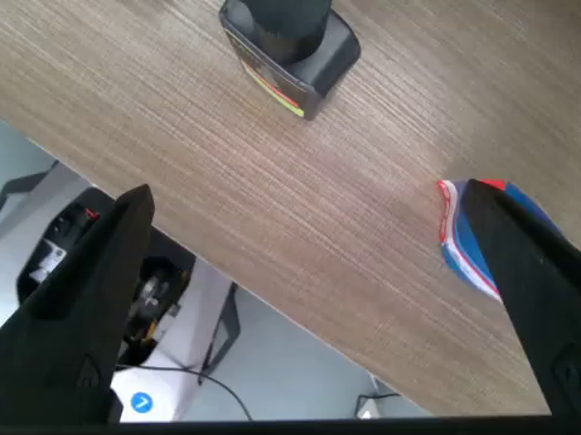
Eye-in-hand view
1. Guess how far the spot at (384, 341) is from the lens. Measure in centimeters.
29 cm
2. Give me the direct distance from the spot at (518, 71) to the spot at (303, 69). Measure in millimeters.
167 mm
